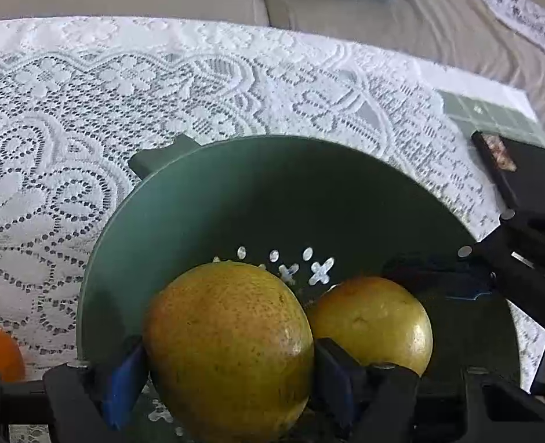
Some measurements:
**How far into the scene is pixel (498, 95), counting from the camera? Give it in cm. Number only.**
53.0

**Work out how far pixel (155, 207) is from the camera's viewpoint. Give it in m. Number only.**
0.185

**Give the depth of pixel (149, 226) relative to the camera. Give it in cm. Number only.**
18.6

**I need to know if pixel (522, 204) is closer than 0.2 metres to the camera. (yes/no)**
no

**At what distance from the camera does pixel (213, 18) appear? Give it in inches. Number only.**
18.2

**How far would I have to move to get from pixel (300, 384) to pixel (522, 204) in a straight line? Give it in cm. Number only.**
34.1

